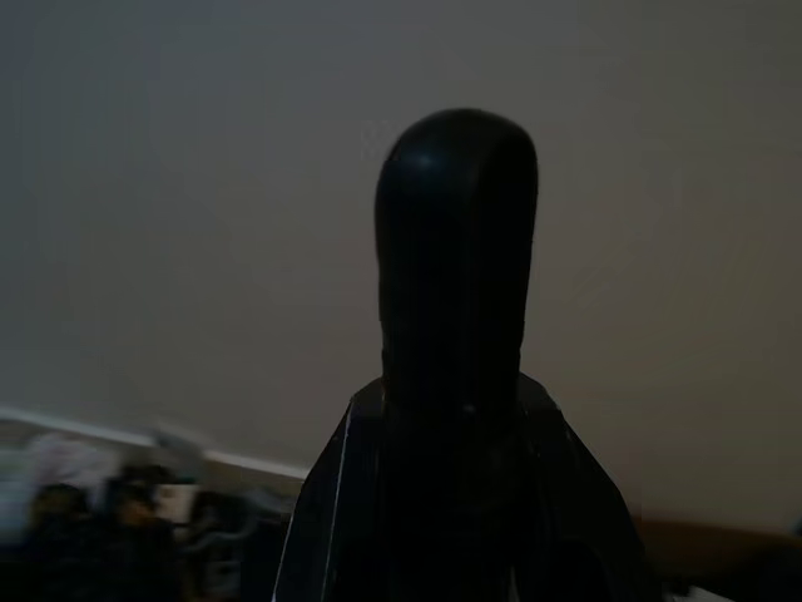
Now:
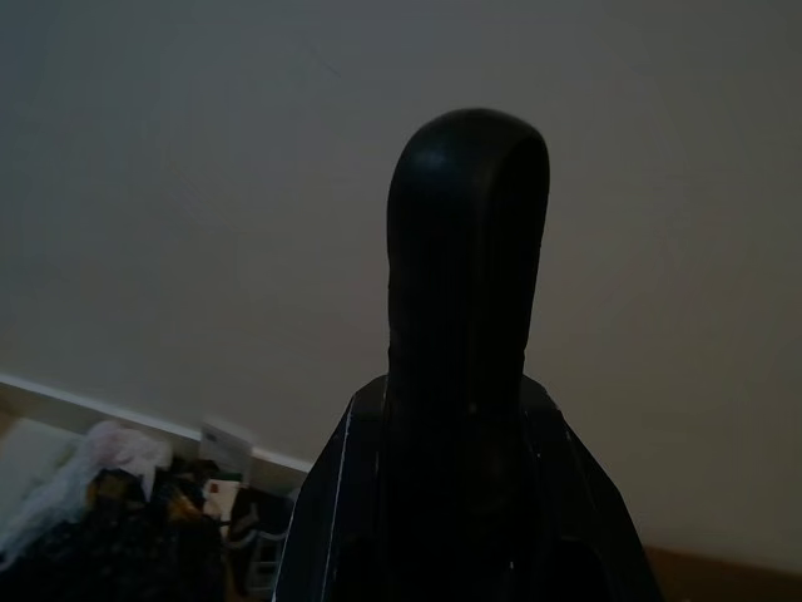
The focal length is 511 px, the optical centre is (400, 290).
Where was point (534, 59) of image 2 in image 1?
[460, 63]
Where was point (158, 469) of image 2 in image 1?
[106, 480]
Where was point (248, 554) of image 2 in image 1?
[206, 556]
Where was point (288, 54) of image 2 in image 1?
[225, 58]
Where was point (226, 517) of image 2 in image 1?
[179, 519]
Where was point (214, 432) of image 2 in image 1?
[165, 437]
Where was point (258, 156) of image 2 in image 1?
[198, 158]
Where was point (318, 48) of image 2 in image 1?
[254, 52]
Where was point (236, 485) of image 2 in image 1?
[190, 489]
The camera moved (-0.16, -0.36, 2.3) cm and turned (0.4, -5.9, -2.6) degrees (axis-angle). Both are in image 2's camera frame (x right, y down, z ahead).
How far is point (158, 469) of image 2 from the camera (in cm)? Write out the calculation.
Match in image 1: (106, 480)
Lens distortion: small
Without the rotation = (106, 480) rotated by (-0.4, 5.9, 2.6) degrees = (164, 462)
Shift in y = 462 - 469 = -7 px, too small to triangulate
Depth by eye ≈ 79.2 cm
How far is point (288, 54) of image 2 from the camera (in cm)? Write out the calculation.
Match in image 1: (225, 58)
Lens distortion: small
Without the rotation = (225, 58) rotated by (-0.4, 5.9, 2.6) degrees = (293, 62)
Shift in y = 62 - 54 = 8 px, too small to triangulate
Depth by eye ≈ 43.5 cm
